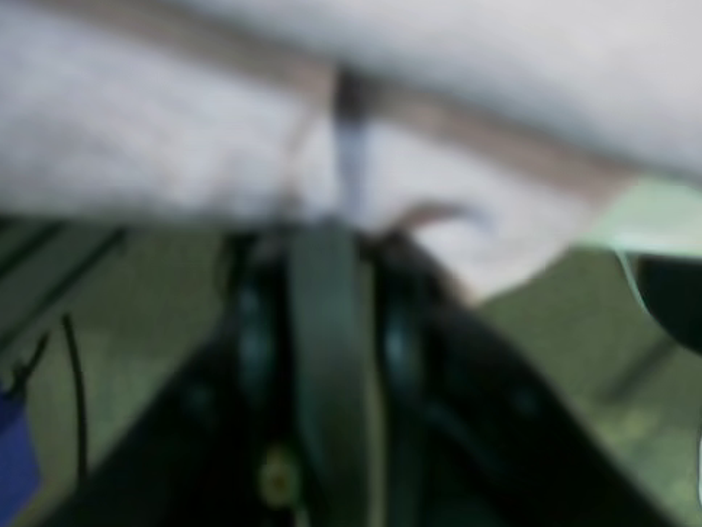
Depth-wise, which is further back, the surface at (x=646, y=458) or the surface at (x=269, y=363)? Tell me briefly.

Probably the surface at (x=646, y=458).

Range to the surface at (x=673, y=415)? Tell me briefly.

Its depth is about 96.9 cm.

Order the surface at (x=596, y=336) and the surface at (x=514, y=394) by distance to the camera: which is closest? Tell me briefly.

That would be the surface at (x=514, y=394).

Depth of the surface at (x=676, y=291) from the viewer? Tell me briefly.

88.3 cm from the camera.

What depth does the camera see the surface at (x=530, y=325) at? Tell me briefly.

94.9 cm.

